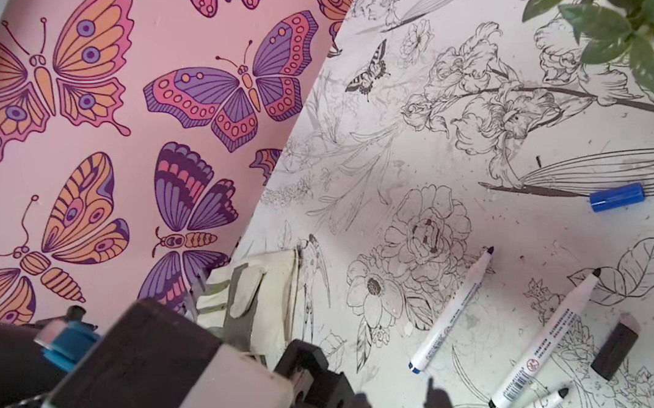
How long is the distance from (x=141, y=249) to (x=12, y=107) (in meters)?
0.258

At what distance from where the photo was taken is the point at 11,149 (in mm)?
623

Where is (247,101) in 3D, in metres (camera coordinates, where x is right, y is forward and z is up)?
(-0.129, 0.727, 0.165)

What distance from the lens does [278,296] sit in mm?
575

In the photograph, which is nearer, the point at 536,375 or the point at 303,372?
the point at 303,372

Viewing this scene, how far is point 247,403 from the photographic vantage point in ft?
0.338

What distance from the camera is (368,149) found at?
1.718ft

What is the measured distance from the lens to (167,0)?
62.6cm

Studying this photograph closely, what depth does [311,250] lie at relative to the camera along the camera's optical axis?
1.832ft

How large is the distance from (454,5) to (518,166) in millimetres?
231

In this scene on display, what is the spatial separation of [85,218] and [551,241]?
2.166ft

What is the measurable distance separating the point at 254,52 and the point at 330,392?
0.612 m

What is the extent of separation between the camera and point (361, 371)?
1.418 feet

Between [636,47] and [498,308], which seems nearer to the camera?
[636,47]

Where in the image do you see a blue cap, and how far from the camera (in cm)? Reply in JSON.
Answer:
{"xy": [617, 197], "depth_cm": 26.3}

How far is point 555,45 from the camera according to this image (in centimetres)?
34.6

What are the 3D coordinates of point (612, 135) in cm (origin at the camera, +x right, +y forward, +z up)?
(22.1, 28.6, 5.0)
